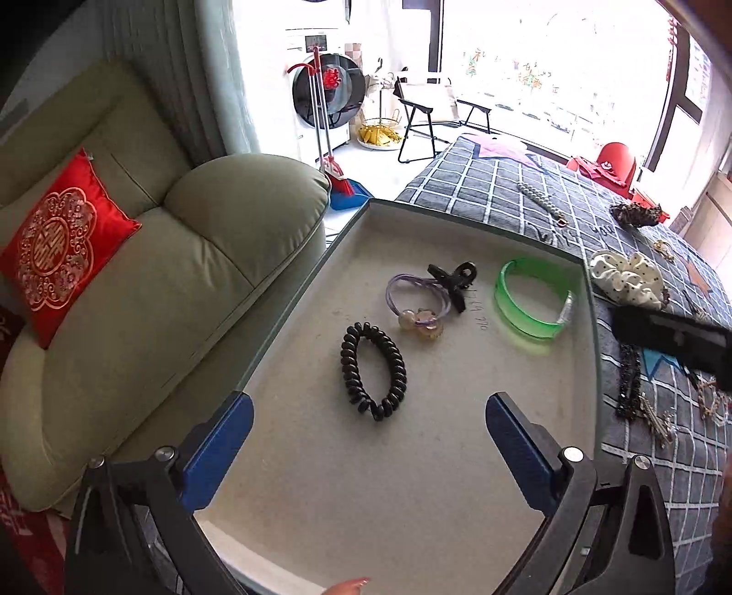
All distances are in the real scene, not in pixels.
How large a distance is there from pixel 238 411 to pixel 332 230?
1.13 metres

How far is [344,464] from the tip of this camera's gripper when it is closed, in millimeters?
54

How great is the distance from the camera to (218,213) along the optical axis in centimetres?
41.7

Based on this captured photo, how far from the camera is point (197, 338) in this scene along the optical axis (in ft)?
1.22

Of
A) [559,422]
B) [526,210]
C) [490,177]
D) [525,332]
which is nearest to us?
[559,422]

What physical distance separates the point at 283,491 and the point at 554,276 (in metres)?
0.27

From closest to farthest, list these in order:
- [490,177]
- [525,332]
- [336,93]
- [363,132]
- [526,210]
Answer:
[525,332]
[526,210]
[490,177]
[336,93]
[363,132]

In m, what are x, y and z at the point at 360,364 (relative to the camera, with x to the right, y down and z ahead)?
(-0.005, 0.033, 0.181)

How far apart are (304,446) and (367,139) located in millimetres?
2066

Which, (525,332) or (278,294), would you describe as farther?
(278,294)

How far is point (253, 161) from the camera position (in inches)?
19.07

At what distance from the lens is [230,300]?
0.40 metres

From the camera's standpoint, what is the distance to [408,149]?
154.4 cm

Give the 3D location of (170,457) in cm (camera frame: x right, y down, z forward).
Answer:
(-5.9, 4.3, 6.0)

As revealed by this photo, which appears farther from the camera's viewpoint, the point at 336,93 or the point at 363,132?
the point at 363,132

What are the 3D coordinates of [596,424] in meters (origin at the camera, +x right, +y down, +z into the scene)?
(0.138, 0.067, 0.120)

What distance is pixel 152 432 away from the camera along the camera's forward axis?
34.3 cm

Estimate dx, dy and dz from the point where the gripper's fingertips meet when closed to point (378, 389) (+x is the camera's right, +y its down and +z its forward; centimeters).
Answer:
(0.6, 1.2, 4.0)

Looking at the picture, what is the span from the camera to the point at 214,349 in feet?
1.36

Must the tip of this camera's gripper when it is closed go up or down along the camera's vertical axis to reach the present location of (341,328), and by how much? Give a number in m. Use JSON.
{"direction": "up", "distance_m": 0.024}

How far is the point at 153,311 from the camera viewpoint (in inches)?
13.11

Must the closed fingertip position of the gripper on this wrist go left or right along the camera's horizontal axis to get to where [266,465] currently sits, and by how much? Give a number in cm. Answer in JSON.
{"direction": "left", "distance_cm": 6.0}

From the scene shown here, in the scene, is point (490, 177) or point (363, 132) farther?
point (363, 132)

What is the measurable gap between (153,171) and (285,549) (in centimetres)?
92.0

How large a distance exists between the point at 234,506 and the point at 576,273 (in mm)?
312

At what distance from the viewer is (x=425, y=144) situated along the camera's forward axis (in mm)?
1543

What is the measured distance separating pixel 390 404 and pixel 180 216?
59.0 centimetres
